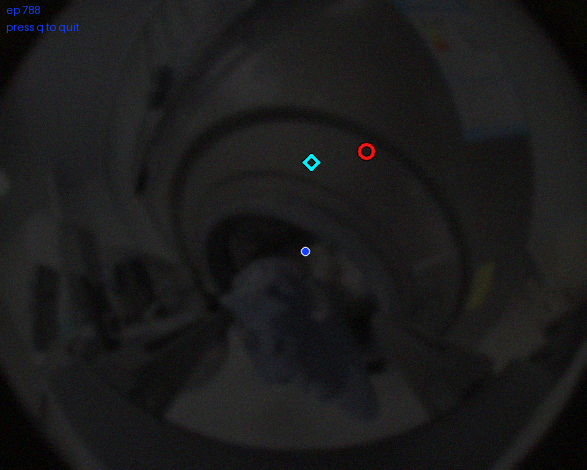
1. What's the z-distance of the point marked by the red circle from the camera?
About 8.9 centimeters from the camera.
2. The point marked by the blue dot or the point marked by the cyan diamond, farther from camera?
The point marked by the blue dot lies farther out.
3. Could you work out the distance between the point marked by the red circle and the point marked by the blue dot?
Best guess: 47.7 centimeters.
